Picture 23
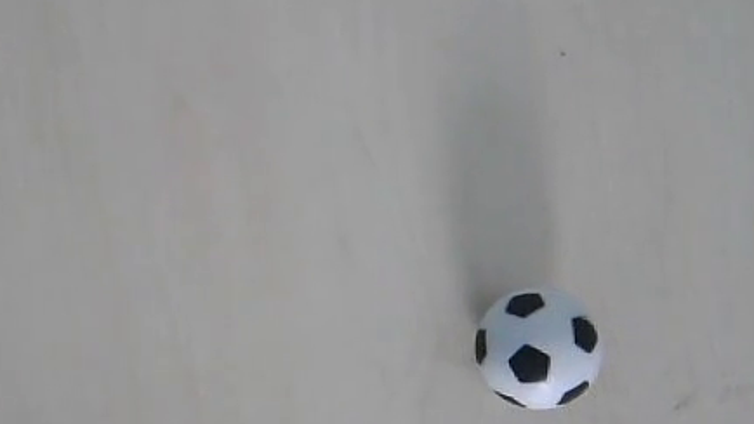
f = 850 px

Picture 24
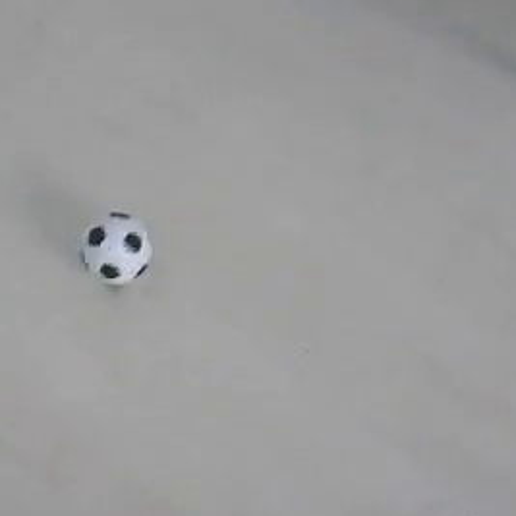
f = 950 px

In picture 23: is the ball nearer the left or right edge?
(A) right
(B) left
A
